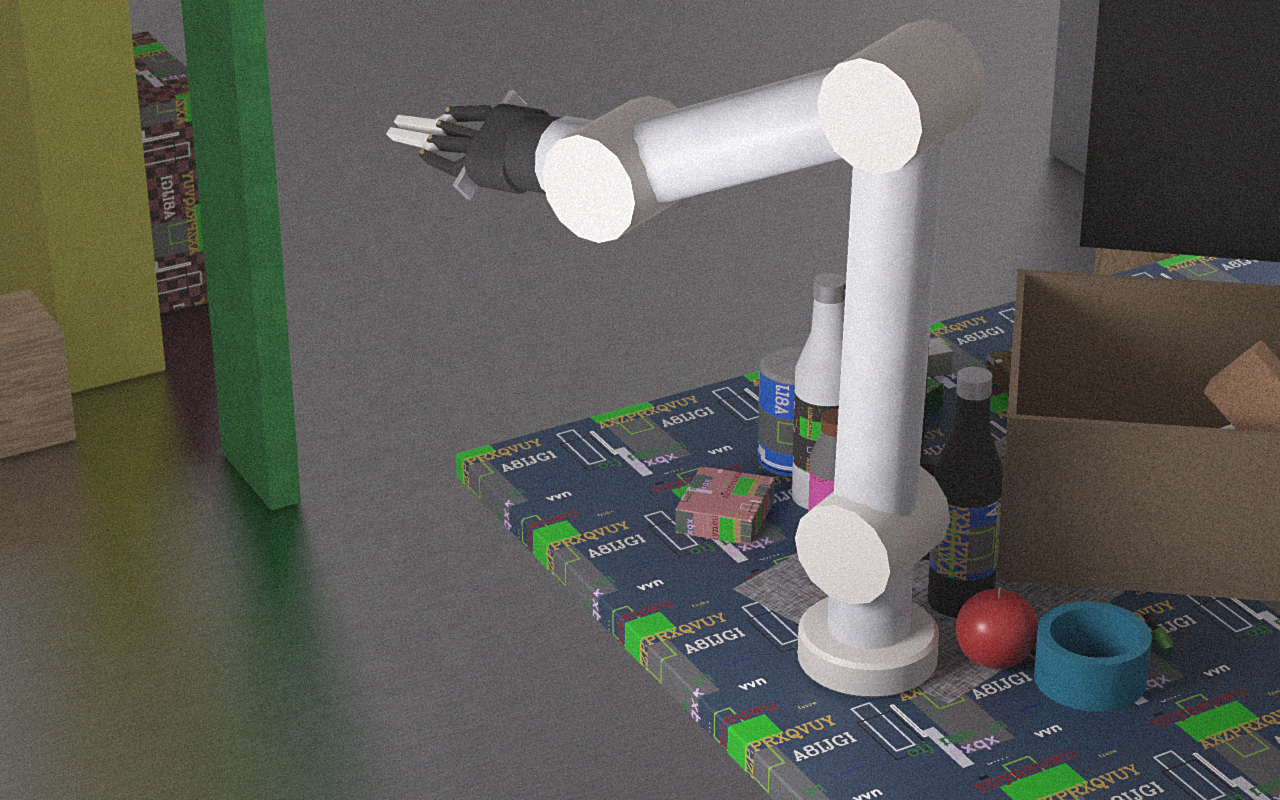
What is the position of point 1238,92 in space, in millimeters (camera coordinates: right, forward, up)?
(614, 2797, 316)

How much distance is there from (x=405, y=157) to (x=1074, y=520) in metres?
2.973

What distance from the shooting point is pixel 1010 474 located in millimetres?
2433

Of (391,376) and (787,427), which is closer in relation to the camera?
(787,427)

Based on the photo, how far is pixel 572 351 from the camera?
454.0cm

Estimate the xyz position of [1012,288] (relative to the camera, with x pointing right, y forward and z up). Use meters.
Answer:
(0.647, 4.737, 0.194)

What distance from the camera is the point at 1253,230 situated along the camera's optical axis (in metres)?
2.866

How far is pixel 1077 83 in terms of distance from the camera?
509.7 cm

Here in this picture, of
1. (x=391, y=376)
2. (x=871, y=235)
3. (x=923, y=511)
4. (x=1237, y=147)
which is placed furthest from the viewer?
(x=391, y=376)

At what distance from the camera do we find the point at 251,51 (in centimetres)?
374.9

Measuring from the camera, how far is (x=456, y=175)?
2.371 m

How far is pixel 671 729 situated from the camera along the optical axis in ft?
11.831

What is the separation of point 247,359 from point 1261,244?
1684 millimetres

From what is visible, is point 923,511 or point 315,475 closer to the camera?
point 923,511

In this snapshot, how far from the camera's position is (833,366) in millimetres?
2527

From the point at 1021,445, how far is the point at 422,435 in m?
1.998

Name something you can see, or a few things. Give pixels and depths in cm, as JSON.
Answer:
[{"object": "plug", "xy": [1160, 636], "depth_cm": 238.7}, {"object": "box", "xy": [725, 505], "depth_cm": 255.5}]

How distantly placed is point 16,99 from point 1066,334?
2125 mm
